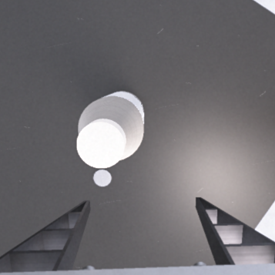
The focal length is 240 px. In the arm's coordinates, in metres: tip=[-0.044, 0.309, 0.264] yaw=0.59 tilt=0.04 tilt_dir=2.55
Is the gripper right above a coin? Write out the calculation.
Coin: at (102, 177)
Going straight down, the gripper lands at: (143, 135)
Offset right in the picture ≈ -0.055 m
Offset up in the picture ≈ -0.056 m
Picture right, in the arm's axes = (cos(yaw), sin(yaw)) = (cos(0.59), sin(0.59)) = (0.831, 0.556)
Picture up, in the arm's axes = (-sin(yaw), cos(yaw)) = (-0.556, 0.831)
Move = offset right * picture right + offset up * picture up = -0.055 * (0.831, 0.556) + (-0.056) * (-0.556, 0.831) = (-0.015, -0.077) m
New position = tip + move = (-0.044, 0.309) + (-0.015, -0.077) = (-0.059, 0.232) m
Distance to move = sqrt((-0.015)^2 + (-0.077)^2) = 0.078 m
Lined up (within 0.02 m)? 0.078 >= 0.02, so no
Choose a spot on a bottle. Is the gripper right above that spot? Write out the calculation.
Bottle: at (107, 134)
Going straight down, the gripper lands at: (143, 135)
Offset right in the picture ≈ -0.022 m
Offset up in the picture ≈ 0.037 m
Picture right, in the arm's axes = (cos(yaw), sin(yaw)) = (cos(0.59), sin(0.59)) = (0.831, 0.556)
Picture up, in the arm's axes = (-sin(yaw), cos(yaw)) = (-0.556, 0.831)
Move = offset right * picture right + offset up * picture up = -0.022 * (0.831, 0.556) + 0.037 * (-0.556, 0.831) = (-0.039, 0.019) m
New position = tip + move = (-0.044, 0.309) + (-0.039, 0.019) = (-0.083, 0.328) m
Distance to move = sqrt((-0.039)^2 + 0.019^2) = 0.043 m
Lined up (within 0.02 m)? 0.043 >= 0.02, so no
